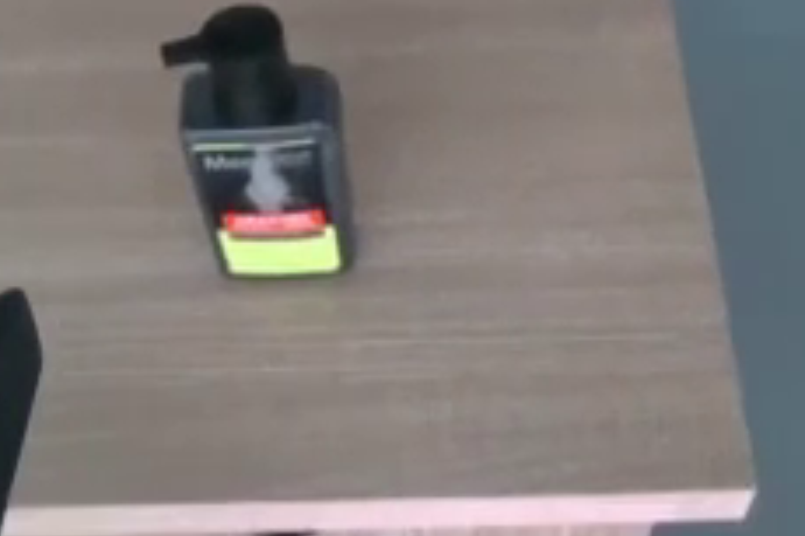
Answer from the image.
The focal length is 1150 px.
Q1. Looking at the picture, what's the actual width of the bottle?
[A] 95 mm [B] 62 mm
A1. B

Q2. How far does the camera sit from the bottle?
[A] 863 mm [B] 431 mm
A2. B

